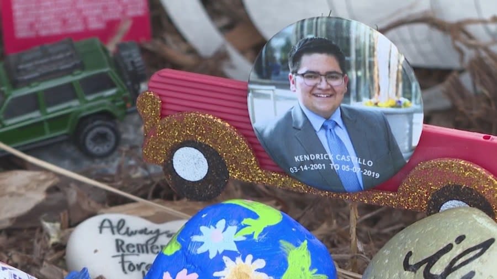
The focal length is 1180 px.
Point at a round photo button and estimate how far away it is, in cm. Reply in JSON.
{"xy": [335, 104], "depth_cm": 46.5}
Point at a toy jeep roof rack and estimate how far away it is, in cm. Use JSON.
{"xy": [43, 63], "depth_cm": 61.0}
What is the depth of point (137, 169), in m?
0.608
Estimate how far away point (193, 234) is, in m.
0.445
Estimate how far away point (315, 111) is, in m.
0.468
